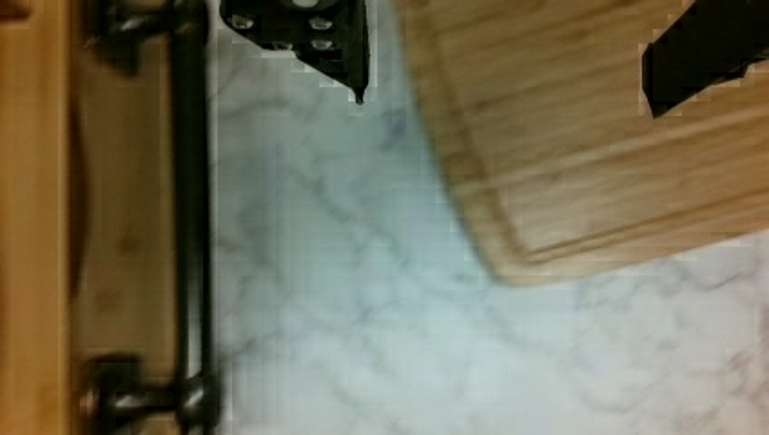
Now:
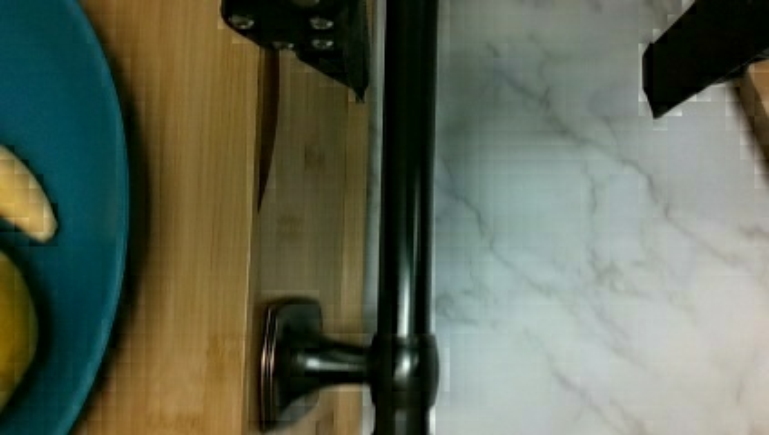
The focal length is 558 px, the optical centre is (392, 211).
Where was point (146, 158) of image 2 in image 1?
out of view
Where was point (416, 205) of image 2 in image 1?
[200, 280]
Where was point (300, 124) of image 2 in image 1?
[115, 222]
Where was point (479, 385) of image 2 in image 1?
[281, 406]
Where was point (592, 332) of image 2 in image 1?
[360, 357]
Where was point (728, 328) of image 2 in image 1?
[448, 346]
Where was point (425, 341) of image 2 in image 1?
[209, 379]
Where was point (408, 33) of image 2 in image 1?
[190, 157]
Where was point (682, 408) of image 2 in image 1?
[422, 407]
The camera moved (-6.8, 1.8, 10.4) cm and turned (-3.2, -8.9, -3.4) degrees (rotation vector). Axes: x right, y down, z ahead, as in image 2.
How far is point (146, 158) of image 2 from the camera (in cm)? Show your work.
Match in image 1: out of view, so can't triangulate
Depth ≈ 20.4 cm
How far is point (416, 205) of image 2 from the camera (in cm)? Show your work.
Match in image 1: (200, 280)
Lens distortion: small
With the camera's turn undone = (200, 280) rotated by (3.2, 8.9, 3.4) degrees = (291, 238)
Disparity in x = 291 − 416 = -125 px
Pixels from centre = 291 − 392 = -101 px
Depth = (focal length × move right − pixels from centre × move ahead) ÷ disparity = (558 × (-6.8) − (-101) × 10.4) ÷ (-125) = (-3794.4 − (-1050.4)) ÷ (-125) = -2744 ÷ (-125) = 22.0 cm
